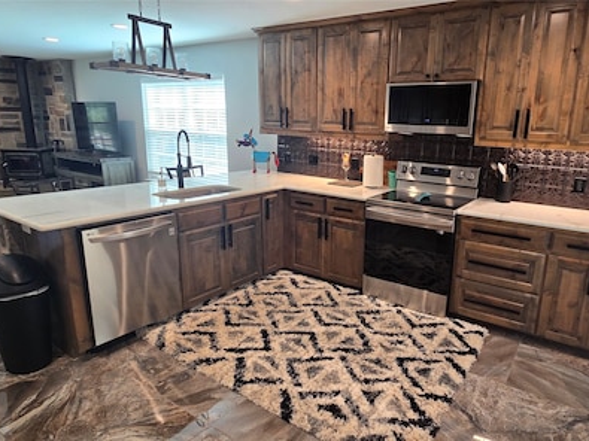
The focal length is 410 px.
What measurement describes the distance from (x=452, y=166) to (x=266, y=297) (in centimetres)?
193

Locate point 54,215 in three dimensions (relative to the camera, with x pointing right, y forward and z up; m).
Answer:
(-1.38, 2.59, 0.03)

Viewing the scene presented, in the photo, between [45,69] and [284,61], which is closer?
[284,61]

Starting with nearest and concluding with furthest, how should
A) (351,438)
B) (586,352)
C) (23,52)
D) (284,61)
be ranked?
1. (351,438)
2. (586,352)
3. (284,61)
4. (23,52)

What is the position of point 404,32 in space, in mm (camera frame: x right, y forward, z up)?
(894, 3159, 1513)

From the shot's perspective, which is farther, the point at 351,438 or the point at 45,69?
the point at 45,69

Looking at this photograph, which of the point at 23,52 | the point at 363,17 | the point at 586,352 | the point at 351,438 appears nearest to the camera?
the point at 351,438

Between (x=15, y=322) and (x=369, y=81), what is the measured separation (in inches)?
117

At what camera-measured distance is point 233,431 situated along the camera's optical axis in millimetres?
2046

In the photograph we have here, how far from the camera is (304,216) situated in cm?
373

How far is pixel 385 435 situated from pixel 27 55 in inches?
316

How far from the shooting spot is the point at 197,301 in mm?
3307

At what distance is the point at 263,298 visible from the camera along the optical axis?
11.3 feet

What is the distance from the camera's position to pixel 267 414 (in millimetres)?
2137

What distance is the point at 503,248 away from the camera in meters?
2.64

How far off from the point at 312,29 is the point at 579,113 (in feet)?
7.72

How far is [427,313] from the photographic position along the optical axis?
309 centimetres

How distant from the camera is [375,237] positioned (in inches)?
129

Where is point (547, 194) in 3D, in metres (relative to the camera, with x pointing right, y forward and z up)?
(1.97, 2.91, 0.20)

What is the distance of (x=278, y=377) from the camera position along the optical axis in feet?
7.93

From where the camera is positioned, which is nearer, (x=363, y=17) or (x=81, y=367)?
(x=81, y=367)

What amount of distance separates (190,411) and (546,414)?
188cm

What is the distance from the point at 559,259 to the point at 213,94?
4458 mm
